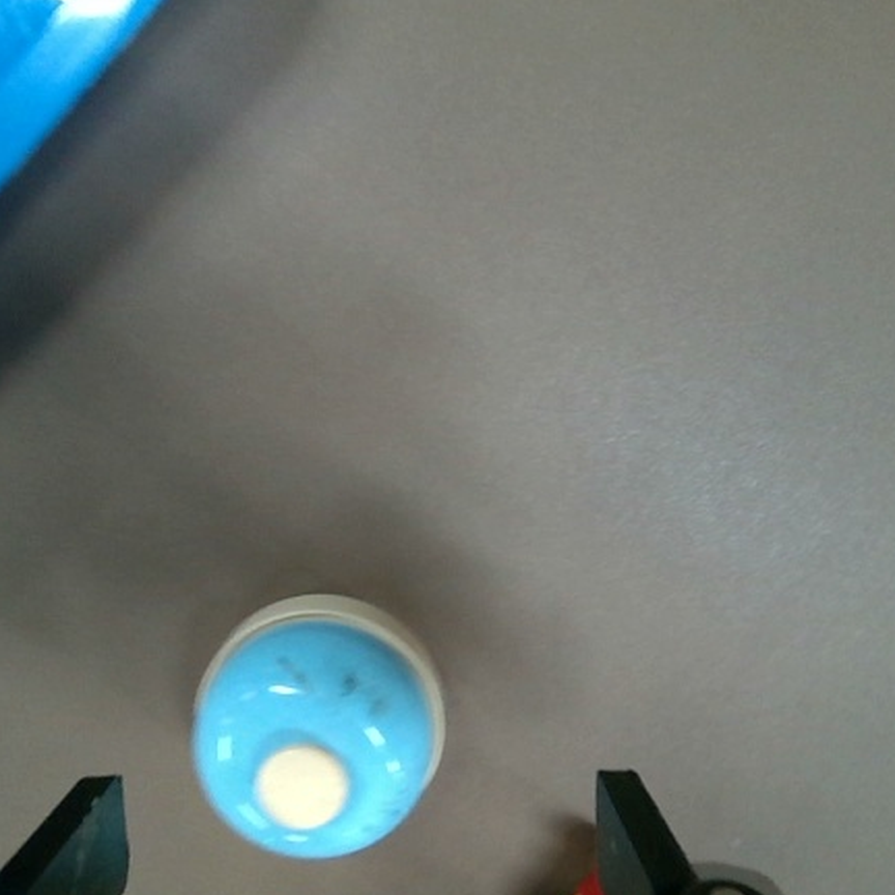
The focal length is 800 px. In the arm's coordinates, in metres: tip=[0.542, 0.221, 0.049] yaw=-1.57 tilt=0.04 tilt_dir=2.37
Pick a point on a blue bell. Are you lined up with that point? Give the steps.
Blue bell: pixel (313, 722)
Going straight down, the gripper lands at: (366, 750)
Gap right in the picture ≈ -0.012 m
Gap up in the picture ≈ 0.006 m
Picture right, in the arm's axes = (cos(yaw), sin(yaw)) = (cos(-1.57), sin(-1.57)) = (0.001, -1.000)
Picture up, in the arm's axes = (-sin(yaw), cos(yaw)) = (1.000, 0.001)
Move = gap right × picture right + gap up × picture up = -0.012 × (0.001, -1.000) + 0.006 × (1.000, 0.001) = (0.006, 0.012) m
Target = tip + move = (0.542, 0.221) + (0.006, 0.012) = (0.548, 0.233) m
Distance to move = √(0.006² + 0.012²) = 0.013 m
Lined up (within 0.02 m)? 0.013 < 0.02, so yes
